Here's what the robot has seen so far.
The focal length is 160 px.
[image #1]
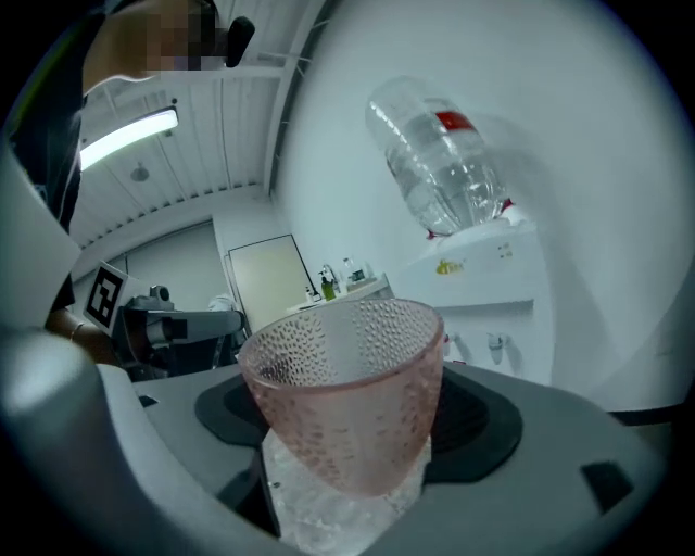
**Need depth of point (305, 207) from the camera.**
Roughly 157.9 centimeters.

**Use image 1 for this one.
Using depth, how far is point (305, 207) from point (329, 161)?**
Roughly 64.3 centimeters in a straight line.

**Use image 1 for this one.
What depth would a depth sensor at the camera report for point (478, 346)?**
Looks like 25.0 centimeters.

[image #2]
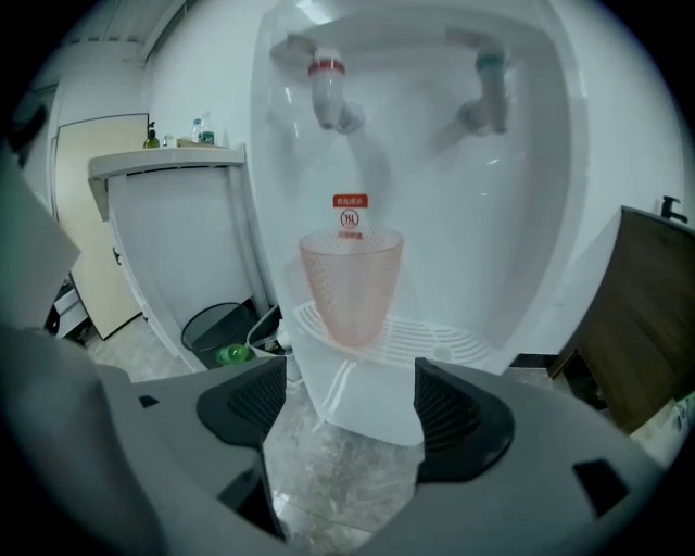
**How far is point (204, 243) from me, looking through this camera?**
I'd say 45.8 centimeters.

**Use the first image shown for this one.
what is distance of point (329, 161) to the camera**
About 102.4 centimeters.

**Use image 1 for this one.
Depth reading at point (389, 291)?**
Close to 92.4 centimeters.

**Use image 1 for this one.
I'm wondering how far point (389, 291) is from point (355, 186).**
My estimate is 65.3 centimeters.

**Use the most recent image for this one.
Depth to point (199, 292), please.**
About 45.8 centimeters from the camera.

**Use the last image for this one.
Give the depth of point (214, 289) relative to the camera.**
That's 51.4 centimeters.

